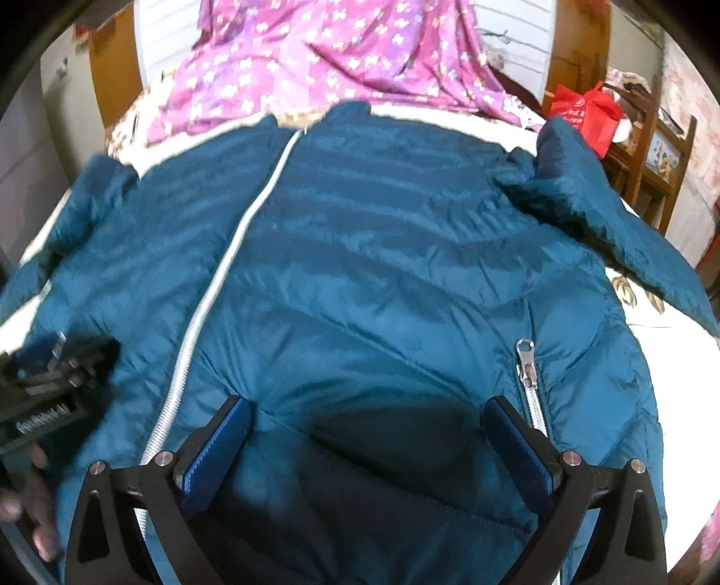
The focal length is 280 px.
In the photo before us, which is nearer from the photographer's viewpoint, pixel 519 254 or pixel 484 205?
pixel 519 254

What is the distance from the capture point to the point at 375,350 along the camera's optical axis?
12.1cm

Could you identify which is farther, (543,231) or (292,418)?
(543,231)

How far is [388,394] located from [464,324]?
0.173 feet

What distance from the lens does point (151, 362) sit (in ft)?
0.39

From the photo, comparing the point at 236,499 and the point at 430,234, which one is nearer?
the point at 236,499

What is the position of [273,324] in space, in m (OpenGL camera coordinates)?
(-0.043, -0.003, -0.130)

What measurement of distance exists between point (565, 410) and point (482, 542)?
0.07m

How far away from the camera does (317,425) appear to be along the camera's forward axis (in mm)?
101

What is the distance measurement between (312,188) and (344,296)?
5.16 inches

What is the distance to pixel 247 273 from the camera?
0.15 meters

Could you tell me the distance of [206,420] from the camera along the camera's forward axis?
3.94 inches

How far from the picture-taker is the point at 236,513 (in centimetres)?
7.6

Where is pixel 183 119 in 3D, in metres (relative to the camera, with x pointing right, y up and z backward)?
(-0.482, 0.539, -0.487)

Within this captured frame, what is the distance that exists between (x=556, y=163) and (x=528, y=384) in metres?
0.20

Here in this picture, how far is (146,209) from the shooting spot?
0.23 meters

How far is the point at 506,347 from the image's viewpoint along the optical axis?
123 millimetres

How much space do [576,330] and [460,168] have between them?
0.20 m

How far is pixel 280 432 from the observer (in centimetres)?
9.8

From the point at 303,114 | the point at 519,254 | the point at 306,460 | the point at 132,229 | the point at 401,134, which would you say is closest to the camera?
the point at 306,460

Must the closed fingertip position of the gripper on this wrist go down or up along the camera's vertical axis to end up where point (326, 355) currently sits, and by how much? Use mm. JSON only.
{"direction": "up", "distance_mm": 21}

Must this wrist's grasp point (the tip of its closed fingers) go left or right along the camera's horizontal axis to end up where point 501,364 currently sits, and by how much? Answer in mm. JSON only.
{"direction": "right", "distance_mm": 64}

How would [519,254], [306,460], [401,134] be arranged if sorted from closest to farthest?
[306,460] → [519,254] → [401,134]

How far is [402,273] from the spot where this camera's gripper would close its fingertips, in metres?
0.07

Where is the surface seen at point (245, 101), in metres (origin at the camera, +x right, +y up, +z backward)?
(-0.311, 0.581, -0.522)

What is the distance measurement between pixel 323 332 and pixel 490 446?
89 mm

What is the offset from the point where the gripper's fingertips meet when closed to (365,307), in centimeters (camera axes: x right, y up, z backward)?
(0.1, 4.2, -0.5)
